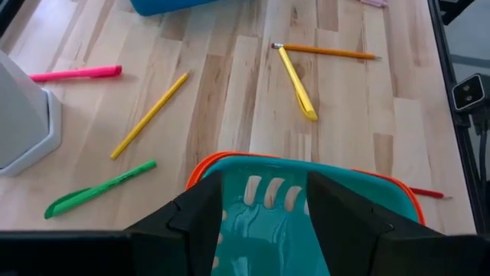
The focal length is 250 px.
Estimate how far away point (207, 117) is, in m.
0.365
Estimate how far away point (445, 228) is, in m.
0.333
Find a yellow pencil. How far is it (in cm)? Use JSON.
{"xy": [182, 79], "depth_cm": 38.1}
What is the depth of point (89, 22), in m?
0.410
